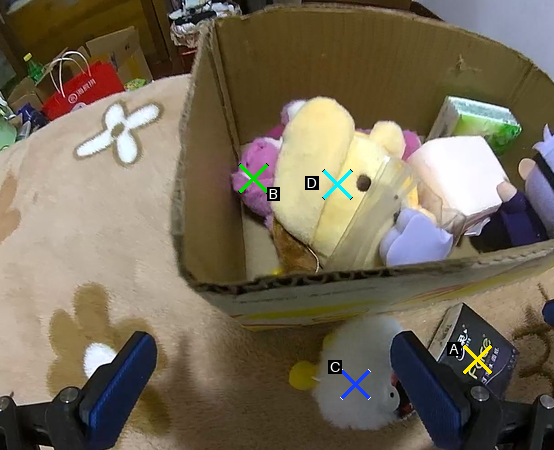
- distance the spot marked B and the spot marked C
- 10.9 cm
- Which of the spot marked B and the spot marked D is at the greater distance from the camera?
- the spot marked B
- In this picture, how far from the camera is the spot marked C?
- 10.6 cm
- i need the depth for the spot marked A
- 11.9 cm
